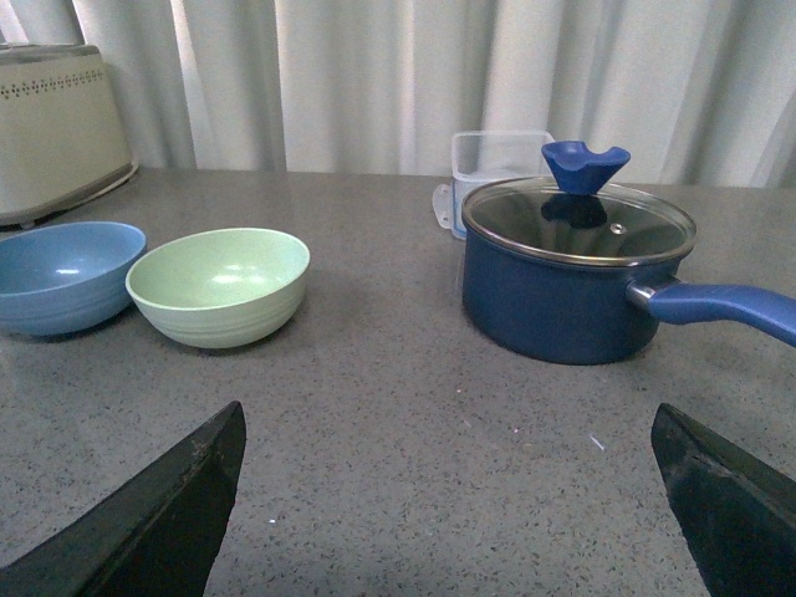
Prompt: Which way, and how far, should the hand shift sideways to be centered on the pot near [547, 312]?
Options: left by 96mm | right by 96mm
Response: right by 96mm

Prompt: What's the along-axis gap between the gripper tips and the pot near [547, 312]?
Options: 222mm | 109mm
Response: 222mm

